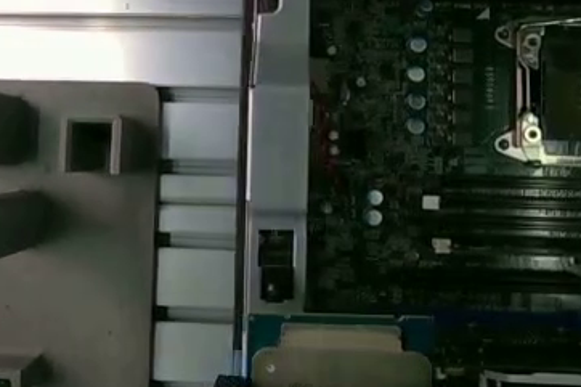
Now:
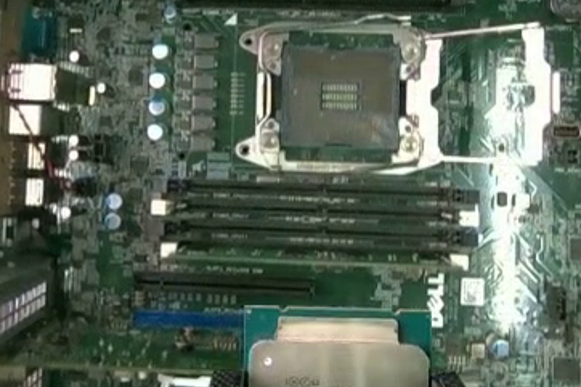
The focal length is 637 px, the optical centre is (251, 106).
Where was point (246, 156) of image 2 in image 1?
[505, 151]
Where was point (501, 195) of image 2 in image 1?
out of view
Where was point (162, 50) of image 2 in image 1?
[421, 44]
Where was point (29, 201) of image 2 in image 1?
hidden
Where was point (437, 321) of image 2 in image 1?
out of view
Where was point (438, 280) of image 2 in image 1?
out of view
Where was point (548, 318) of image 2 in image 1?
out of view
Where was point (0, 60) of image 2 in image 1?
hidden
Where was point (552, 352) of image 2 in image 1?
out of view
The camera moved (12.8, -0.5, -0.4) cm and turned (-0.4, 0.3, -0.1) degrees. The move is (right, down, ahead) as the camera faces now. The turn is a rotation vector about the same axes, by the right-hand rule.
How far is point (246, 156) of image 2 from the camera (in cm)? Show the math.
Same point in image 1: (505, 151)
Lens distortion: small
Corrected for the turn = (505, 151) rotated by (0.4, -0.3, 0.1) degrees = (501, 147)
Disparity in x = 501 - 246 = 255 px
Pixels from centre = 501 - 251 = 250 px
Depth = (focal length · move right - pixels from centre · move ahead) / disparity = (637 · 12.8 - 250 · (-0.4)) / 255 = (8153.6 - (-100)) / 255 = 8253.6 / 255 = 32.4 cm
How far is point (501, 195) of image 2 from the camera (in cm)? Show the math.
Same point in image 1: out of view, so can't triangulate
Depth ≈ 31.6 cm
